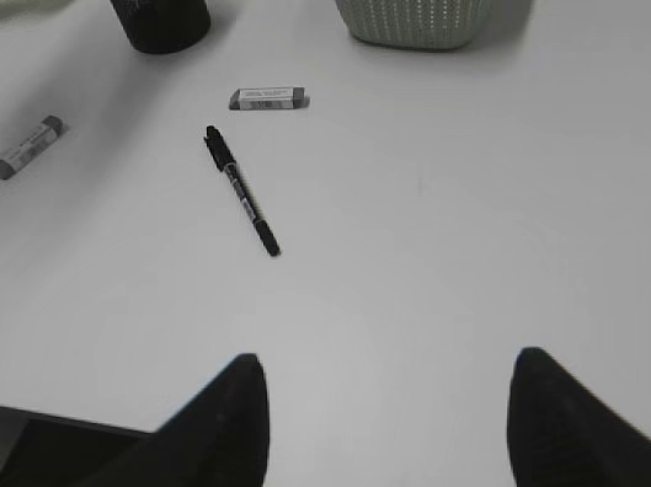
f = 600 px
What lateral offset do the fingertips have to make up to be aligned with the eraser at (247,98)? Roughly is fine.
Left 11 cm
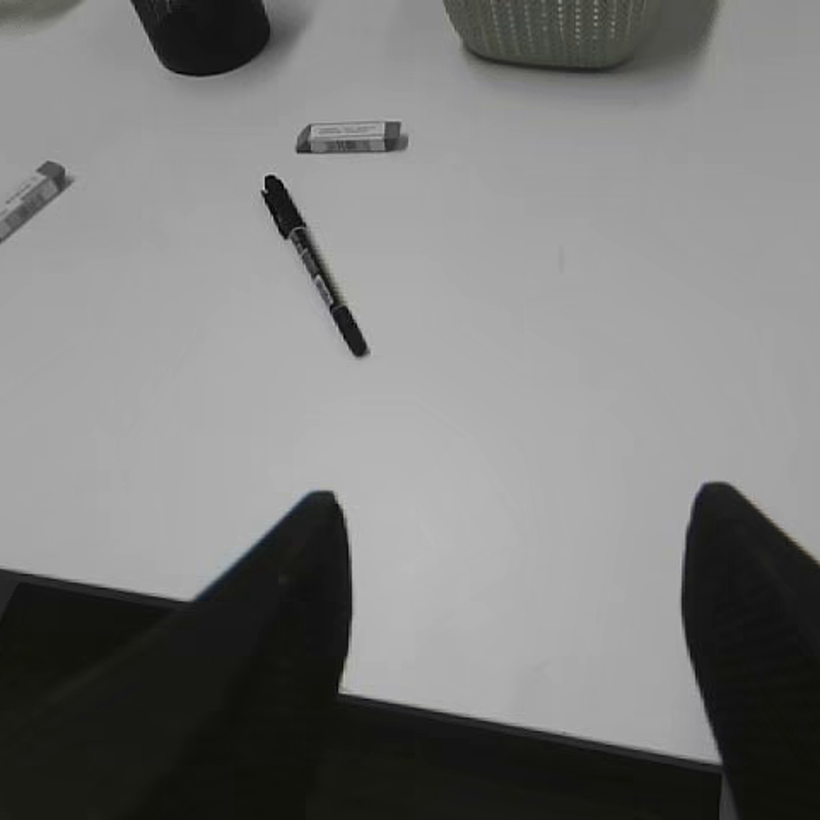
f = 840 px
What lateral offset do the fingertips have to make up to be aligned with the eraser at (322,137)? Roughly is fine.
Left 11 cm
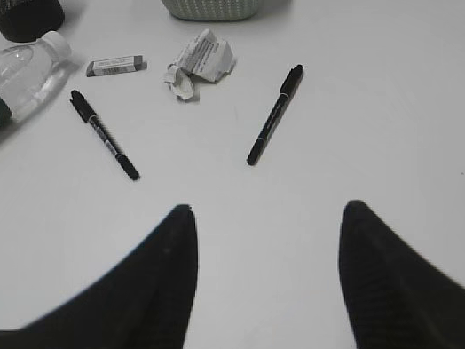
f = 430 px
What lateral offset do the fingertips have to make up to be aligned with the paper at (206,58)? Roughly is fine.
Left 6 cm
